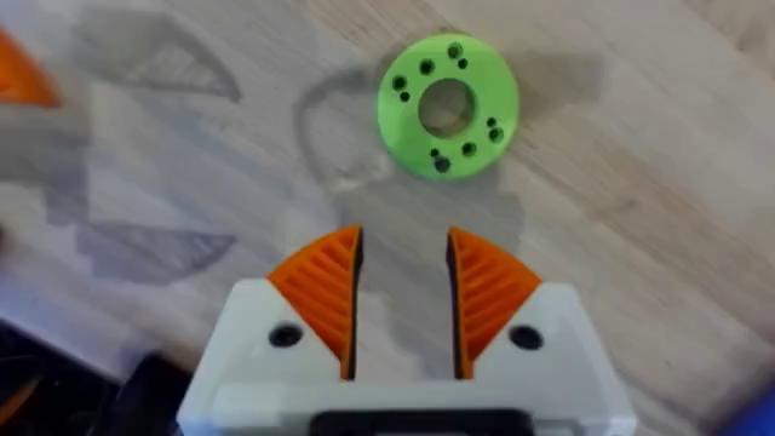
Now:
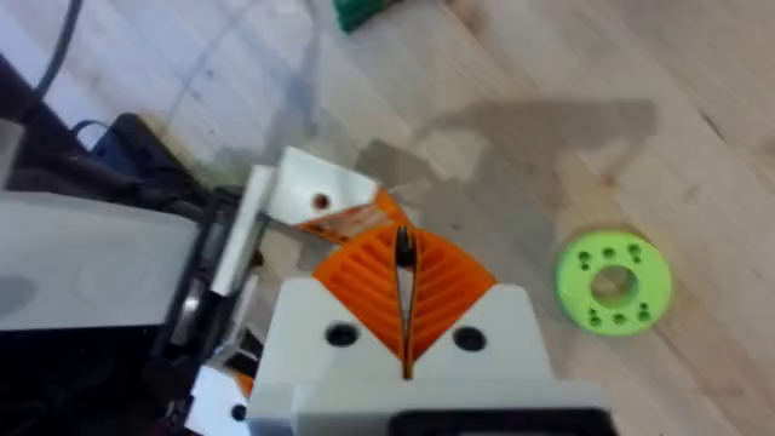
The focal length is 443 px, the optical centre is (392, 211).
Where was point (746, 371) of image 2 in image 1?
[631, 175]
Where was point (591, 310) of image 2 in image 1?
[432, 151]
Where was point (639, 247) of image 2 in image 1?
[461, 46]
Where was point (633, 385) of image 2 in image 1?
[514, 235]
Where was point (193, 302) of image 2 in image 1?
out of view
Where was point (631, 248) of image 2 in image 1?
[452, 51]
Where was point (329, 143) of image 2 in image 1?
[20, 26]
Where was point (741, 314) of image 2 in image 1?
[608, 105]
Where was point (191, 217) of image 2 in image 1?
out of view
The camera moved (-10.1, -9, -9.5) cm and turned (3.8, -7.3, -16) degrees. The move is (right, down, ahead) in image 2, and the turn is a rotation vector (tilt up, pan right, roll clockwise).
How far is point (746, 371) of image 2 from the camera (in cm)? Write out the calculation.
In image 1: (631, 175)
Lens distortion: small
Corrected for the turn = (631, 175) rotated by (-3.8, 7.3, 16) degrees = (706, 284)
Parallax in y = 284 - 371 = -87 px
Pixels from centre = 284 - 211 = 73 px
Depth = (focal length * move down - pixels from centre * move ahead) / parallax = (443 * (-9) - 73 * (-9.5)) / (-87) = (-3987 - (-693.5)) / (-87) = -3293.5 / (-87) = 37.9 cm
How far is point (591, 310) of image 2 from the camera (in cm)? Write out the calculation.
In image 1: (432, 151)
Lens distortion: small
Corrected for the turn = (432, 151) rotated by (-3.8, 7.3, 16) degrees = (500, 201)
Parallax in y = 201 - 310 = -109 px
Pixels from centre = 201 - 211 = -10 px
Depth = (focal length * move down - pixels from centre * move ahead) / parallax = (443 * (-9) - (-10) * (-9.5)) / (-109) = (-3987 - 95) / (-109) = -4082 / (-109) = 37.4 cm
